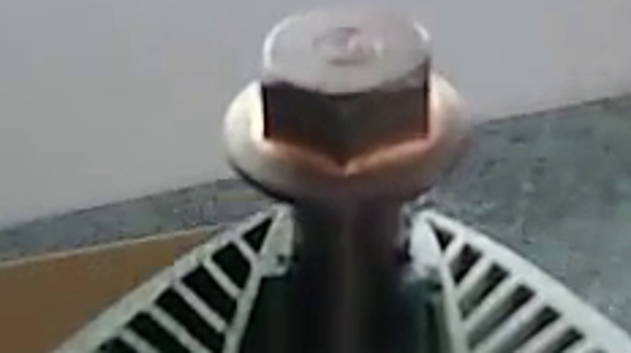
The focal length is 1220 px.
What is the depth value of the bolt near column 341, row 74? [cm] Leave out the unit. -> 10.2
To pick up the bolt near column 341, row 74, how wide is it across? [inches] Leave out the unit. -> 0.6
